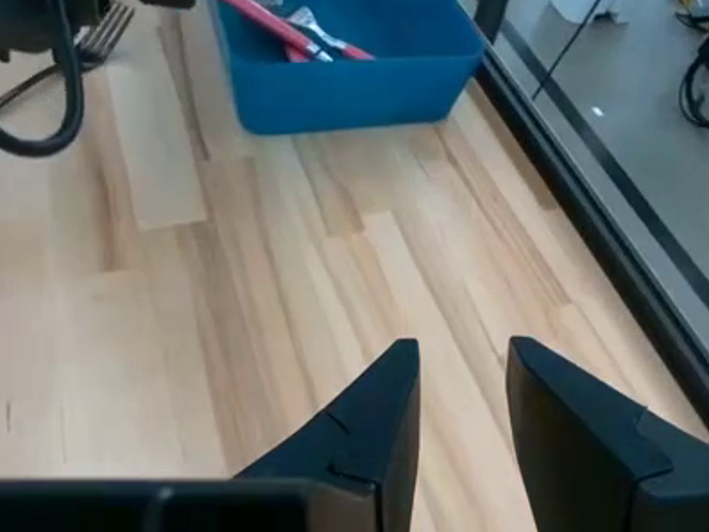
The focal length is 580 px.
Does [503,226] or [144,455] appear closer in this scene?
[144,455]

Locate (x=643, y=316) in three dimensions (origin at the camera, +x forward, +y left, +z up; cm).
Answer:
(37.3, -19.5, -3.4)

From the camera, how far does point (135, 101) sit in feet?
1.42

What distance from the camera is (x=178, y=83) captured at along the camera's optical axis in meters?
0.45

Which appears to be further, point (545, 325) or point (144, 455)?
point (545, 325)

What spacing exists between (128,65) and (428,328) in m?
0.30

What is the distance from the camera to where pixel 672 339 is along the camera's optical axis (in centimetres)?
35.7

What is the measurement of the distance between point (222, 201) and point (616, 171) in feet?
5.28

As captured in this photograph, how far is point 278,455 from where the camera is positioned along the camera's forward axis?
63 millimetres

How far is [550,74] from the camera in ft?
6.44

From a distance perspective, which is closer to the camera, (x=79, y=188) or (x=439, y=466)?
(x=439, y=466)

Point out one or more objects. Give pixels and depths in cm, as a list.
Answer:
- red-handled utensil (285, 27): 47.7 cm

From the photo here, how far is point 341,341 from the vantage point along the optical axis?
34.3cm

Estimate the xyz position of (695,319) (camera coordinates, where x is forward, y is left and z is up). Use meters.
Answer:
(1.407, -0.879, -0.139)

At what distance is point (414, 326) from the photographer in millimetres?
355

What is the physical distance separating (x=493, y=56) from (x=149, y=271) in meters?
0.34

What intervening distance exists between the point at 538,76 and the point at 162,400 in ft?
6.36

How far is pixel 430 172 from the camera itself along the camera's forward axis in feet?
1.42
